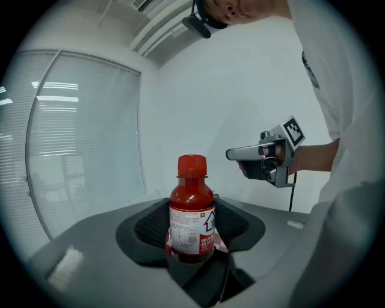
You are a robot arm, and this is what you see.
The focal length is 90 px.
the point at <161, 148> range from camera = 108.3 centimeters.
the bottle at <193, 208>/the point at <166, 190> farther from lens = The point at <166, 190>.
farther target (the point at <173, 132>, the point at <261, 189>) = The point at <173, 132>.
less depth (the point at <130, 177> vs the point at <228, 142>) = The point at <228, 142>.
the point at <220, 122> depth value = 68.2 centimeters.
